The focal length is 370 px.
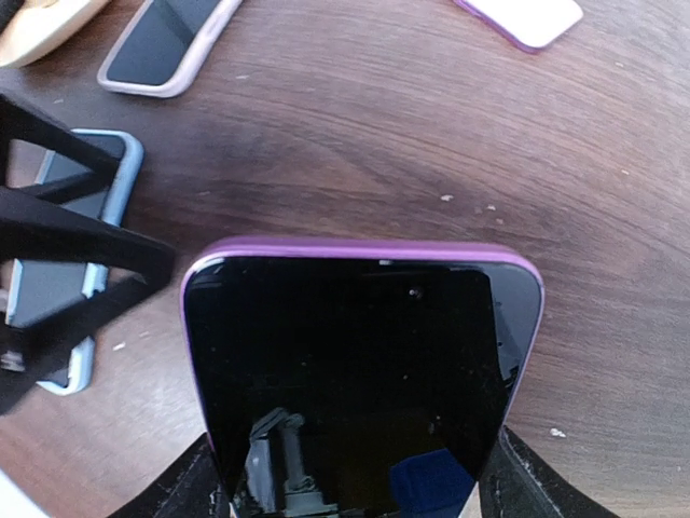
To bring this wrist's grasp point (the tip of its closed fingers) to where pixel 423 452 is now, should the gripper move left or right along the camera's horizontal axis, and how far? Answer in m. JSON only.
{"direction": "right", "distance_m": 0.018}

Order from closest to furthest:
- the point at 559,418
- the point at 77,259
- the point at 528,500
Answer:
the point at 528,500
the point at 77,259
the point at 559,418

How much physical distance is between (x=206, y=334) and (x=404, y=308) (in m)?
0.045

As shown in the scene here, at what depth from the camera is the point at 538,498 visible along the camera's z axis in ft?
0.185

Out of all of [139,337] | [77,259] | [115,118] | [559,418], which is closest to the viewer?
[77,259]

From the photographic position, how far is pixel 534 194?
160 millimetres

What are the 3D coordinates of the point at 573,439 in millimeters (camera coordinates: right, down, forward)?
(107, 88, 139)

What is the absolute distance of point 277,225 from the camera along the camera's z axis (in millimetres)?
167

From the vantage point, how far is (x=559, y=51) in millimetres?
173

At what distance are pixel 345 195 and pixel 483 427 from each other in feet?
0.380

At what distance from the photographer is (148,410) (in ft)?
0.517

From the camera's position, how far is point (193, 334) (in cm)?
7.7

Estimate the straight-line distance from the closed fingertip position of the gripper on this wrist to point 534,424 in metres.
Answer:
0.100

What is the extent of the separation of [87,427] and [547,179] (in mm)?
285

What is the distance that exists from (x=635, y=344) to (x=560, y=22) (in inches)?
7.60

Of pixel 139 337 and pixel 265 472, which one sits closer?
pixel 265 472

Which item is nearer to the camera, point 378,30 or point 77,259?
point 77,259

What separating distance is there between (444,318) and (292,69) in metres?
0.163

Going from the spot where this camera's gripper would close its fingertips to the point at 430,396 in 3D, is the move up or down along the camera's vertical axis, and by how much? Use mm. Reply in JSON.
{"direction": "up", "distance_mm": 20}

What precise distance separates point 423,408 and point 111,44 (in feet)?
1.005

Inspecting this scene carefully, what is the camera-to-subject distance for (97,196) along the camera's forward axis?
6.55 inches

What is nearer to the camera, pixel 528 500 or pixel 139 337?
pixel 528 500

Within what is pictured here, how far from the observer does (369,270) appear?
0.257 feet

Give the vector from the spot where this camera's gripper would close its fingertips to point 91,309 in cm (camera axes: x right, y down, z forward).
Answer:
(-8.2, -3.8, 0.1)

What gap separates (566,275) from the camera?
0.153 m

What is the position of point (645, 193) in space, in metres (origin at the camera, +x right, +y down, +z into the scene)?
(0.163, -0.035, 0.155)

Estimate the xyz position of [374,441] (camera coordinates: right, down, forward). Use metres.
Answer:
(0.006, 0.048, 0.087)
